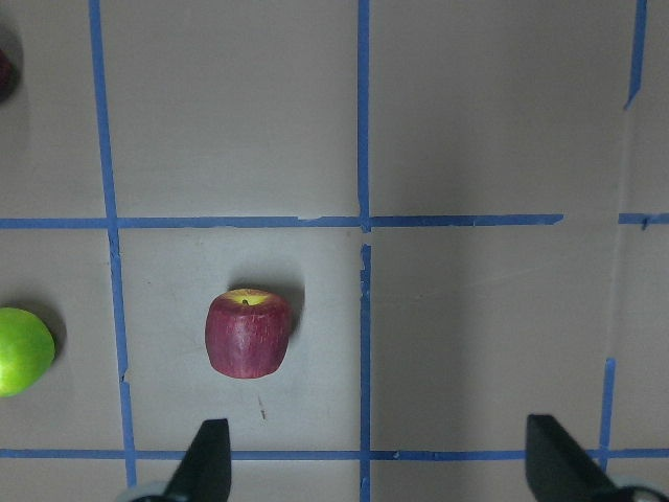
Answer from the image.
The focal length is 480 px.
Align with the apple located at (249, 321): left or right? Left, that's it.
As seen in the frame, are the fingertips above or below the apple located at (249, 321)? In the frame, the fingertips are below the apple located at (249, 321).
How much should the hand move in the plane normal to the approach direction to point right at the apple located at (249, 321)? Shift 8.7 centimetres left and 2.7 centimetres down.
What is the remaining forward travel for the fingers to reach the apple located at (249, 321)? About 24.1 centimetres.
